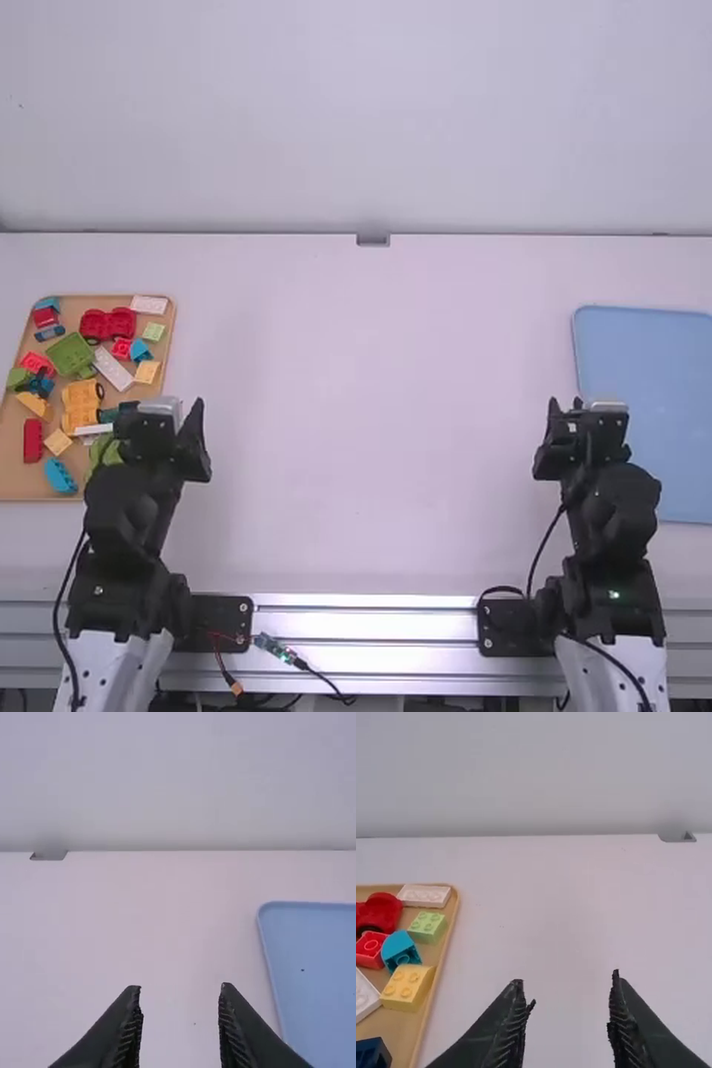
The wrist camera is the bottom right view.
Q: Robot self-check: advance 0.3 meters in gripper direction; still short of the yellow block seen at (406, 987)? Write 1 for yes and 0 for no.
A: 0
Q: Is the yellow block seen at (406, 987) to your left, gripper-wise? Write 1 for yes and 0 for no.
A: 1
